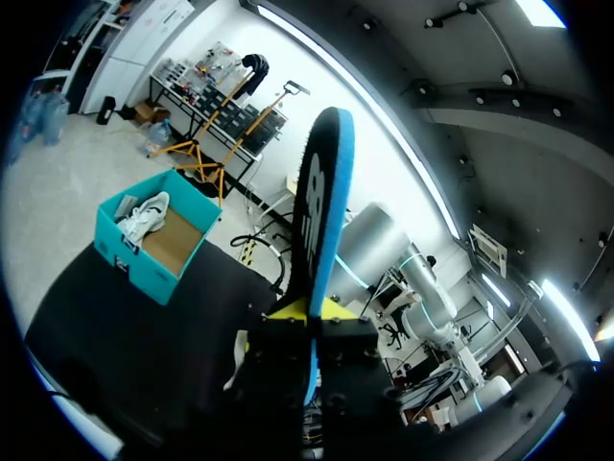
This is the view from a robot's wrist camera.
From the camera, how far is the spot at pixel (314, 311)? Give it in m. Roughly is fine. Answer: About 0.09 meters.
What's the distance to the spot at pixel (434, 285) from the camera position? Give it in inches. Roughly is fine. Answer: Estimated at 22 inches.
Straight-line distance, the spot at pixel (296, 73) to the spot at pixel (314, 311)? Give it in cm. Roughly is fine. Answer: Close to 352 centimeters.
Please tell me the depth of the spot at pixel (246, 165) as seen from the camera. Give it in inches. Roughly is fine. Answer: Around 122 inches.
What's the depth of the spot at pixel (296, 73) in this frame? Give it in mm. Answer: I'd say 2564 millimeters.
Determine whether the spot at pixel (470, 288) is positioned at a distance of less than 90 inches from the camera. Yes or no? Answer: No
